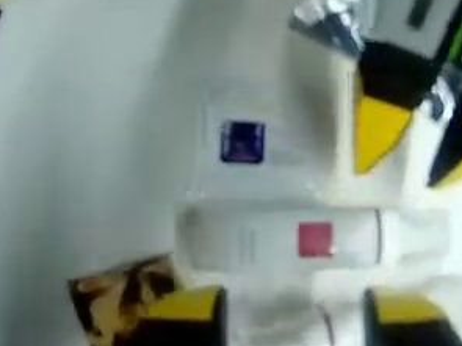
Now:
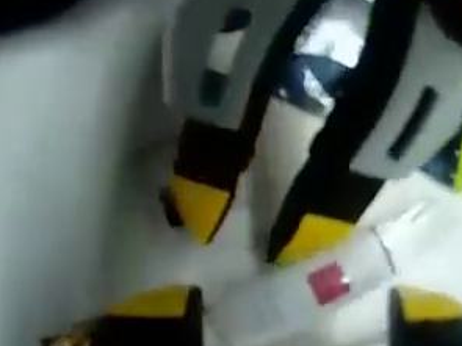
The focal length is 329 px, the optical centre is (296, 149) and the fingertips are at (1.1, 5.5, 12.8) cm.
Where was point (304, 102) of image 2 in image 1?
[350, 48]
